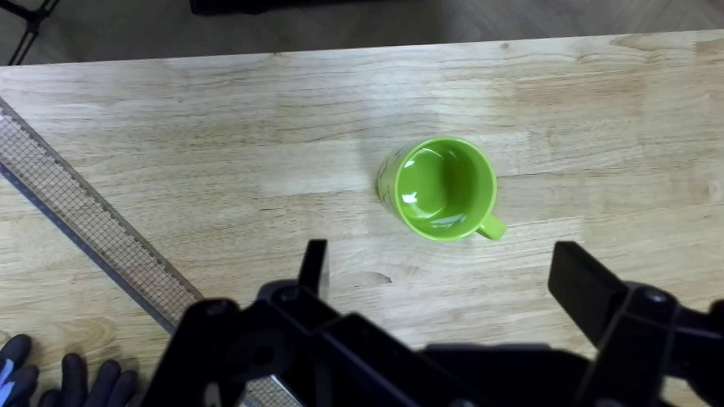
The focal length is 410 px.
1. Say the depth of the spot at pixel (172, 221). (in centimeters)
40.4 centimeters
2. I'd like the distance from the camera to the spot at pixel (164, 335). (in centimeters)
41.5 centimeters
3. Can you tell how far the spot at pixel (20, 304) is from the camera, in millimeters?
395 millimeters
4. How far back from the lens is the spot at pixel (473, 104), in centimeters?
42.8 centimeters
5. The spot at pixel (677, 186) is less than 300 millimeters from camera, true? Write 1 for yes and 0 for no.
0
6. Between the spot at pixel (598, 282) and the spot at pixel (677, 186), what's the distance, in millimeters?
440 millimeters
